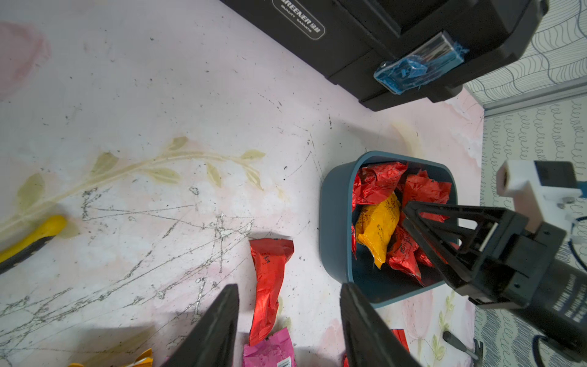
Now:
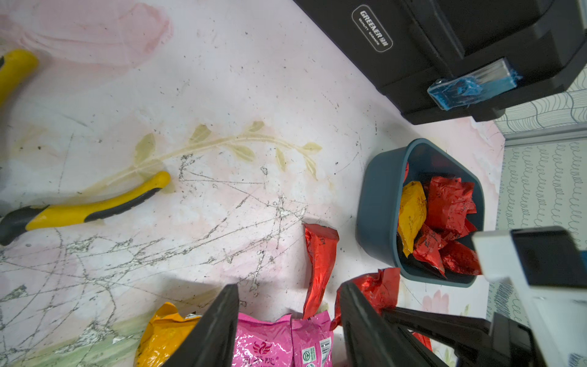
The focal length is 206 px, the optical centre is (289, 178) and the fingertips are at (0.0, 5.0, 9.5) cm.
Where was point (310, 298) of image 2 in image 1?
[255, 321]
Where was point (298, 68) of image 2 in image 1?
[224, 69]
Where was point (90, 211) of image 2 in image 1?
out of view
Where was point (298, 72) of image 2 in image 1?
[226, 74]
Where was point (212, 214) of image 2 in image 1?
[132, 250]
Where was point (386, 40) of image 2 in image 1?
[317, 25]
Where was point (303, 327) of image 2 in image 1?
[259, 351]
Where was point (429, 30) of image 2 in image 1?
[354, 10]
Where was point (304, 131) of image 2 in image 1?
[240, 138]
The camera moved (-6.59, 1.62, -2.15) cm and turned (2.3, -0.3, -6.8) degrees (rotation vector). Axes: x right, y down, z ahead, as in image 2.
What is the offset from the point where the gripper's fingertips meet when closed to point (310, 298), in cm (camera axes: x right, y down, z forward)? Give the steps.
In image 1: (255, 321)
Lens distortion: small
With the camera's turn undone = (255, 321) rotated by (-2.3, 0.3, 6.8) degrees = (237, 328)
Parallax in x = 237 - 310 = -73 px
Pixels from centre = 237 - 289 = -52 px
Depth = (focal length · move right - pixels from centre · move ahead) / parallax = (206 · (-6.59) - (-52) · (-2.15)) / (-73) = (-1357.54 - 111.8) / (-73) = -1469.34 / (-73) = 20.1 cm
Right of the camera ≈ 2.0 cm
Down from the camera ≈ 10.9 cm
Offset = (right, down, depth) - fingertips = (2.0, 10.9, 20.1) - (0.0, 5.0, 9.5) = (2.0, 5.9, 10.6) cm
Would closing now pinch that exact spot? no
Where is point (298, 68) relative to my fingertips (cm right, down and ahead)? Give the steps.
In image 1: (224, 69)
Lens distortion: small
With the camera's turn undone = (224, 69) rotated by (-2.3, 0.3, 6.8) degrees = (239, 73)
Parallax in x = 239 - 298 = -59 px
Pixels from centre = 239 - 289 = -50 px
Depth = (focal length · move right - pixels from centre · move ahead) / parallax = (206 · (-6.59) - (-50) · (-2.15)) / (-59) = (-1357.54 - 107.5) / (-59) = -1465.04 / (-59) = 24.8 cm
Right of the camera ≈ 1.1 cm
Down from the camera ≈ -12.4 cm
Offset = (right, down, depth) - fingertips = (1.1, -12.4, 24.8) - (0.0, 5.0, 9.5) = (1.1, -17.4, 15.3) cm
Would closing now pinch that exact spot? no
